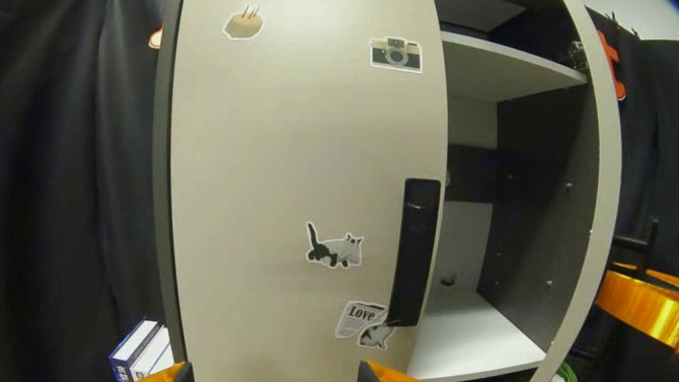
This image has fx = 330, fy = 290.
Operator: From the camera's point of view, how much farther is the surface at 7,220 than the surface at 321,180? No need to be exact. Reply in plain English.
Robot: The depth offset of the surface at 7,220 relative to the surface at 321,180 is 3 inches.
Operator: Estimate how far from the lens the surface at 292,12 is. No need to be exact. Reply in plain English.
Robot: The surface at 292,12 lies at roughly 10 inches from the camera.
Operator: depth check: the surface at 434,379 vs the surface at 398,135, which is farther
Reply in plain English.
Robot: Comparing how far the surface at 434,379 and the surface at 398,135 are from the camera, the farther is the surface at 434,379.
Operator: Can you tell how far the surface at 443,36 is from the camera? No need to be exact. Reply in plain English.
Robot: The distance from the camera to the surface at 443,36 is 13 inches.
